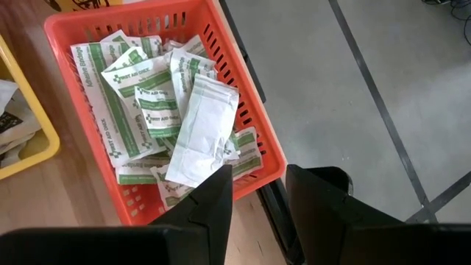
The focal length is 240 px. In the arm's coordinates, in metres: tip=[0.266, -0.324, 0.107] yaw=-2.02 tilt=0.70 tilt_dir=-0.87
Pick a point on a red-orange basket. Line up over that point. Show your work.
Red-orange basket: at (243, 96)
Going straight down, the gripper lands at: (210, 184)
Offset right in the image: about 0.012 m
Offset up in the image: about 0.065 m
Image right, in the arm's axes = (cos(yaw), sin(yaw)) = (cos(-2.02), sin(-2.02)) = (-0.434, -0.901)
Image up, in the arm's axes = (-sin(yaw), cos(yaw)) = (0.901, -0.434)
Move = offset right * image right + offset up * image up = 0.012 * (-0.434, -0.901) + 0.065 * (0.901, -0.434) = (0.053, -0.039) m
New position = tip + move = (0.266, -0.324) + (0.053, -0.039) = (0.319, -0.363) m
Distance to move = sqrt(0.053^2 + (-0.039)^2) = 0.066 m
Already lined up (within 0.02 m)? 0.066 >= 0.02, so no
